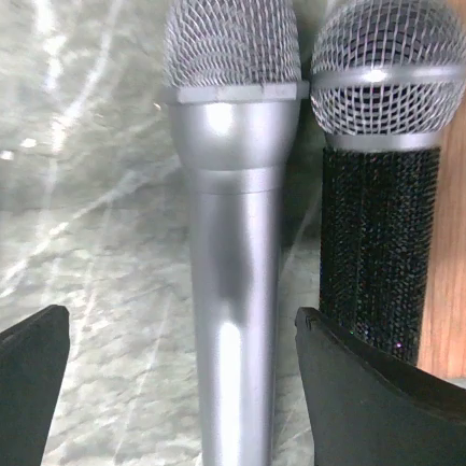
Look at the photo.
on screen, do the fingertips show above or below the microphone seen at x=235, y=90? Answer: below
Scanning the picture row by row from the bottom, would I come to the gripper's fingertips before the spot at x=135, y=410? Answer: no
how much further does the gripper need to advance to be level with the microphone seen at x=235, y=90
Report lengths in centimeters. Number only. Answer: 4.8
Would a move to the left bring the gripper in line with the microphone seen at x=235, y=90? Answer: no
